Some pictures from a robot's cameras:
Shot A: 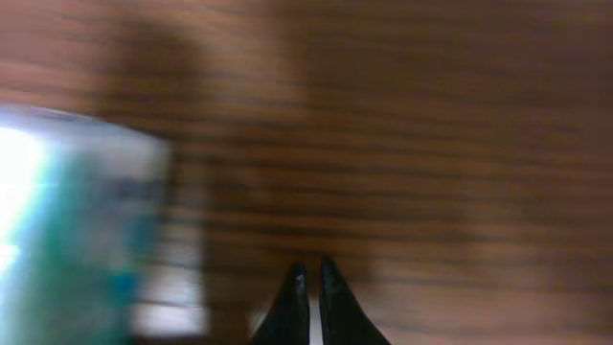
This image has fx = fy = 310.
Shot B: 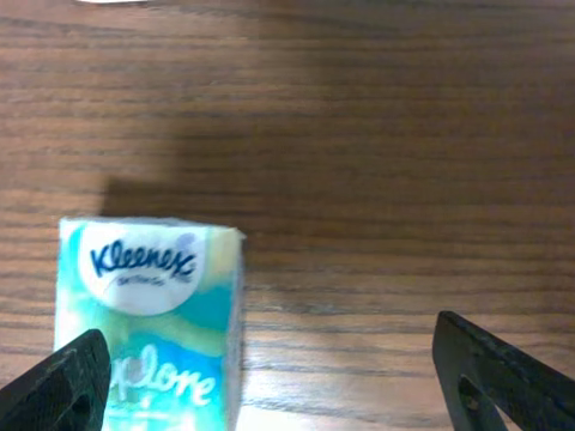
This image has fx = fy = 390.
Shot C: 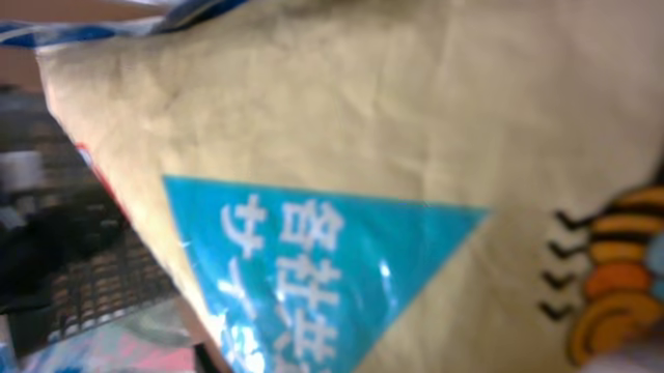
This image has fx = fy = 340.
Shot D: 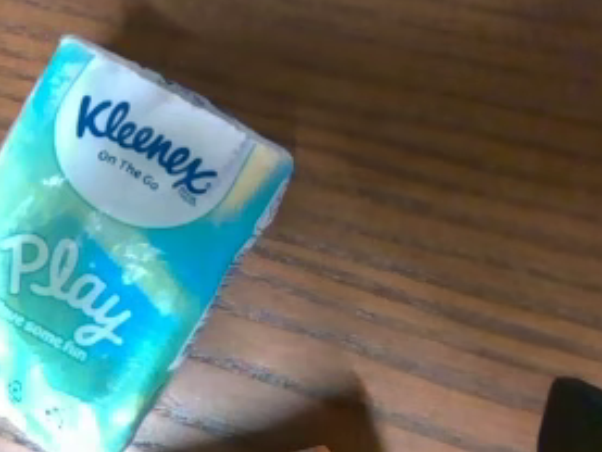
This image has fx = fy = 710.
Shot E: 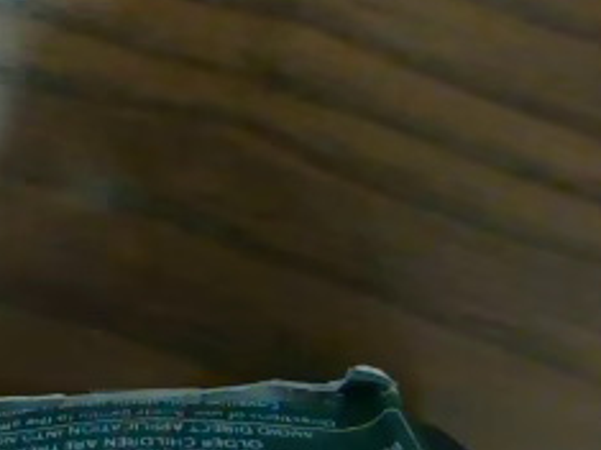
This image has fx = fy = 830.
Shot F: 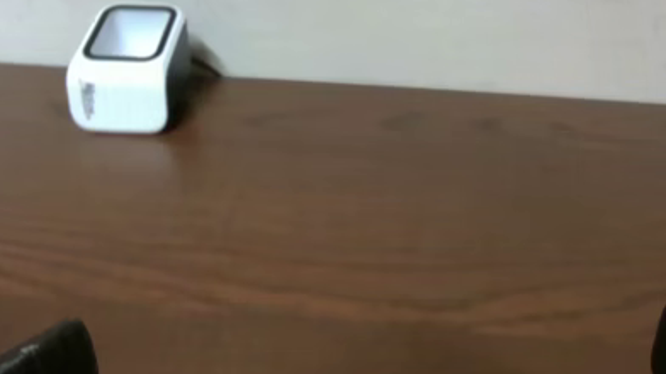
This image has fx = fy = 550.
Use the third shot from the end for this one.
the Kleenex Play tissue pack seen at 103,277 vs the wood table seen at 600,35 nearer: The Kleenex Play tissue pack.
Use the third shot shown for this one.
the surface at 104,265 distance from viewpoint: 532 millimeters.
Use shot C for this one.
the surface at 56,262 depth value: 371 millimeters.
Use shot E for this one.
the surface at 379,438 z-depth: 82 millimeters.
